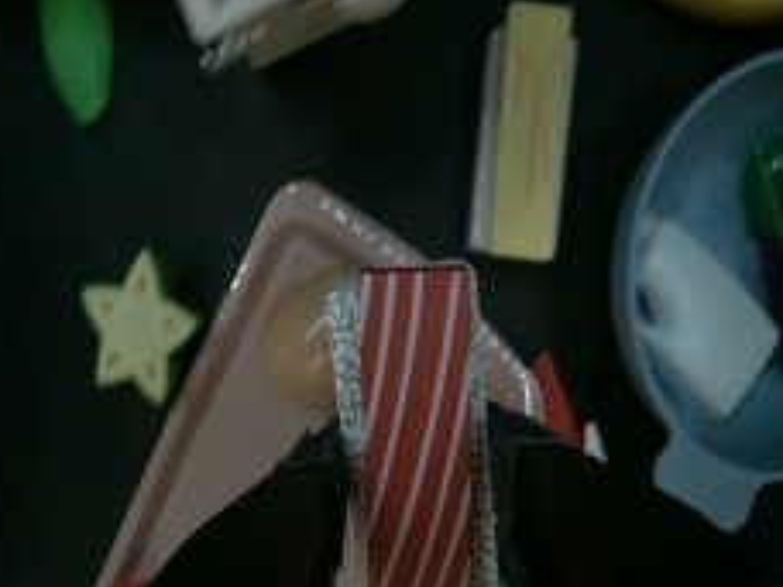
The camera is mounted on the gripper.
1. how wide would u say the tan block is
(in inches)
approx. 1.4in
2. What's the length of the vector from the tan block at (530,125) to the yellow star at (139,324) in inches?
approx. 7.1in
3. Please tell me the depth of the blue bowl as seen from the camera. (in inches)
approx. 9.5in
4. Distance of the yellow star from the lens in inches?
approx. 9.4in
